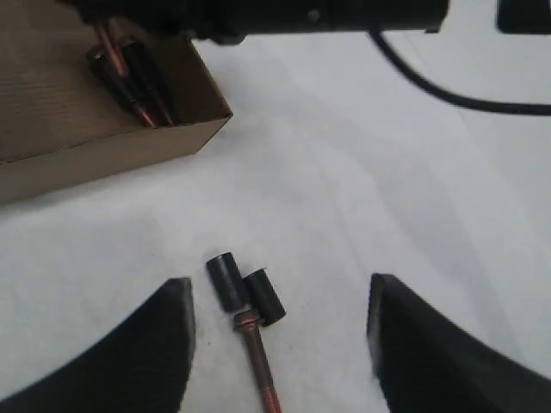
Operator: How wide must the gripper open to fit around the loose sleeve at pixel (265, 295)? (in centimeters)
Robot: 1.7
Operator: Please tell me the depth of the loose sleeve at pixel (265, 295) as seen from the camera. (in centimeters)
Robot: 28.3
Operator: What's the physical length of the loose sleeve at pixel (265, 295)? (in centimeters)
Robot: 3.5
Operator: Give me the depth of the partly sleeved bolt at pixel (256, 362). (in centimeters)
Robot: 26.6
